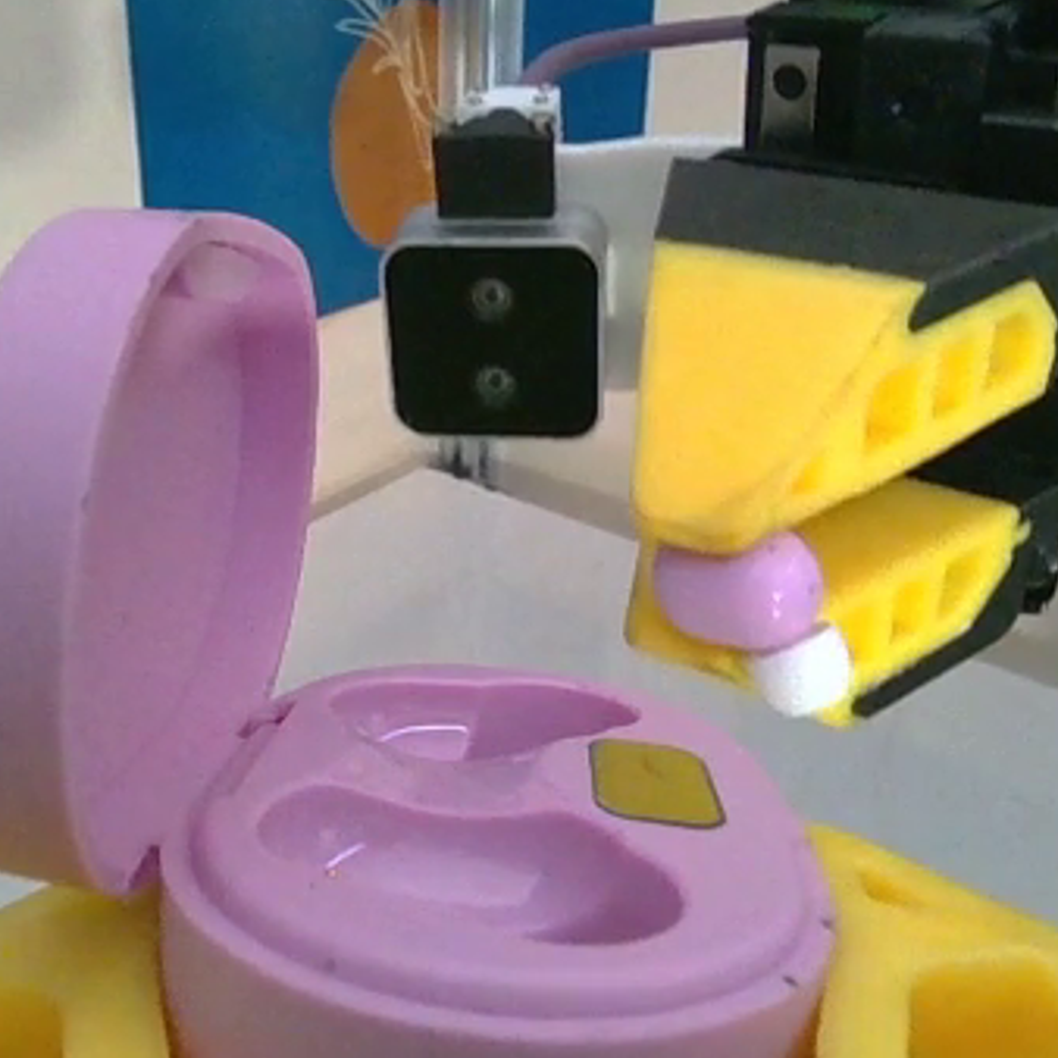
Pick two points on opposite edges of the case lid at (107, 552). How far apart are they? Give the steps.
Real span ≈ 3.5 cm
Edges: (53, 880), (164, 214)
Span in pixels = √((164 − 53)² + (880 − 214)²) = 675 px
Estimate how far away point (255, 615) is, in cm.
10.0
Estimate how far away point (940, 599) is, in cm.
17.4
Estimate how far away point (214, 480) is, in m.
0.10
